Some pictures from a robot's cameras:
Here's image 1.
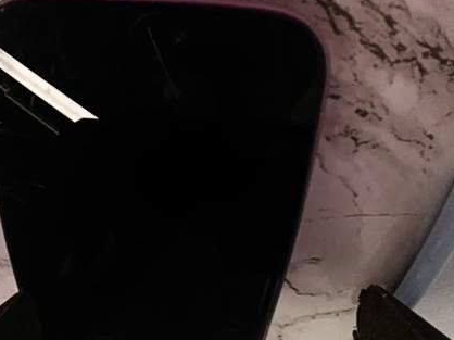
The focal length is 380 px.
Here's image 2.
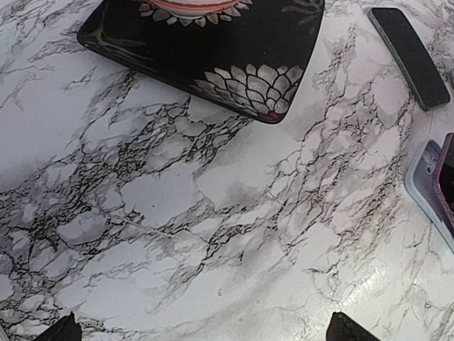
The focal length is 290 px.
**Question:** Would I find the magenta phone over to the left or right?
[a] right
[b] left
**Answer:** a

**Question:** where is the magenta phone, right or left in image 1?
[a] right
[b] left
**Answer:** b

